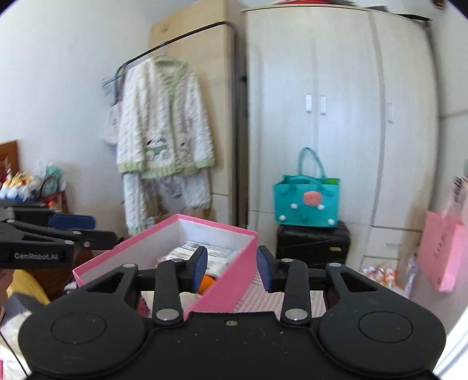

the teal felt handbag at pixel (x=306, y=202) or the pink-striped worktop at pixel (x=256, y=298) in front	the pink-striped worktop
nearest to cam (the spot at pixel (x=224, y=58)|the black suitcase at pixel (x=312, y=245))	the black suitcase at pixel (x=312, y=245)
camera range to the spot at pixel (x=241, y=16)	1075 mm
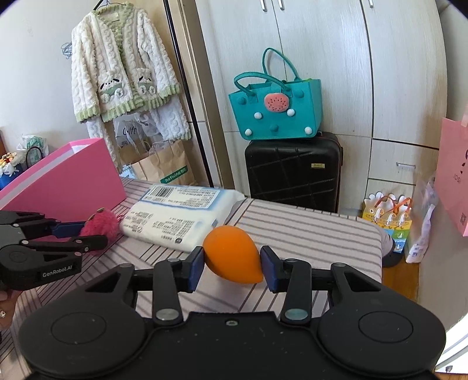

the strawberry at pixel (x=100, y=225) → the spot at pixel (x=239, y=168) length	926 mm
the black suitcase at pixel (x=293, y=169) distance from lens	716 mm
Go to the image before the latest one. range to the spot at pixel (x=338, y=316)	56 mm
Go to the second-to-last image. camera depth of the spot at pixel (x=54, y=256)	108 mm
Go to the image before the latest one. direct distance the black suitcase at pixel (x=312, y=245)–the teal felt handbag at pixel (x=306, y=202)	189 mm
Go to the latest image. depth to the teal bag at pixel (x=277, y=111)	653 mm
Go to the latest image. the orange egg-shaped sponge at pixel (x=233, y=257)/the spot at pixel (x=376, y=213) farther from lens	the spot at pixel (x=376, y=213)
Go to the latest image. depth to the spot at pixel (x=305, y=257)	179 mm
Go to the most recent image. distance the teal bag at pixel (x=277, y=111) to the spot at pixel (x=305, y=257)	590 mm
